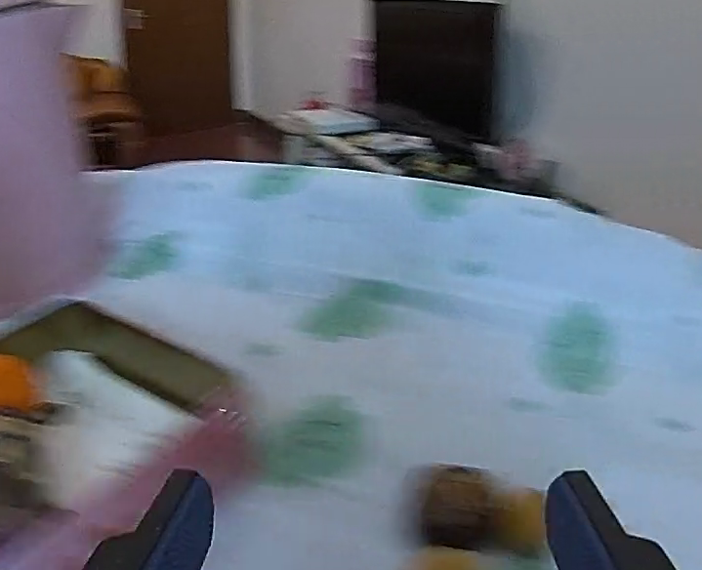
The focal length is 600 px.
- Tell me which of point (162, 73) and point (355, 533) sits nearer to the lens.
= point (355, 533)
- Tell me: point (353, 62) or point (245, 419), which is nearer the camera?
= point (245, 419)
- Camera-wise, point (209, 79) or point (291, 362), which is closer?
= point (291, 362)
